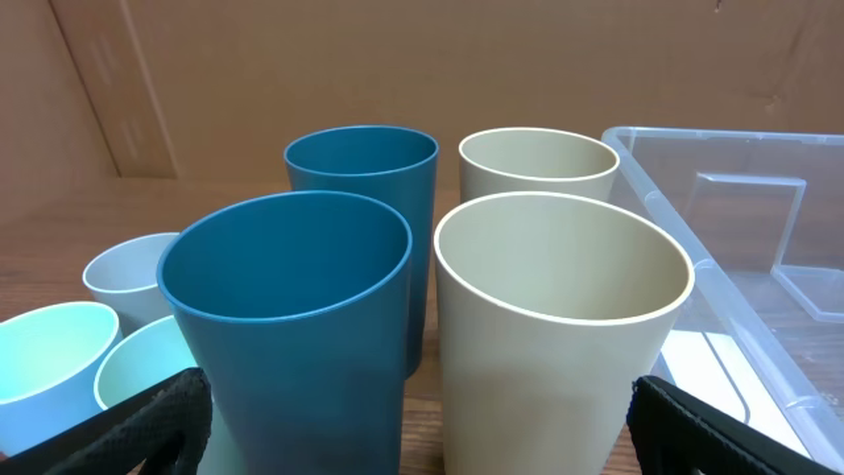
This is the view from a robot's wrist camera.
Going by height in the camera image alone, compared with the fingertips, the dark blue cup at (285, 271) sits higher.
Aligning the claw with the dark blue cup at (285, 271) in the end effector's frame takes 0.066 metres to the left and 0.033 metres down.
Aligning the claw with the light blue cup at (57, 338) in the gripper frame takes 0.224 metres to the left and 0.096 metres down.
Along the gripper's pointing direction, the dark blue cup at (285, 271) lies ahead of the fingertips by 0.108 metres.
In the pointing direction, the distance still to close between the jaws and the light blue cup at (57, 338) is 0.135 metres.
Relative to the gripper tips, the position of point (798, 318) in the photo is higher.
